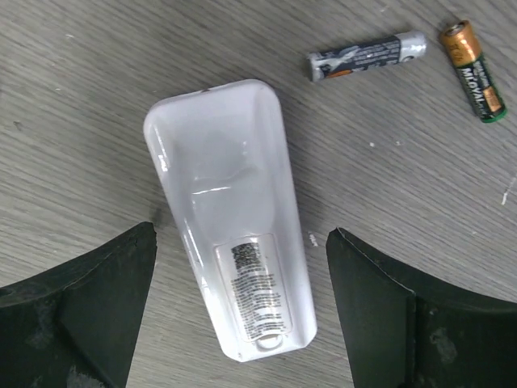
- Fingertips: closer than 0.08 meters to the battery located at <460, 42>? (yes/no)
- No.
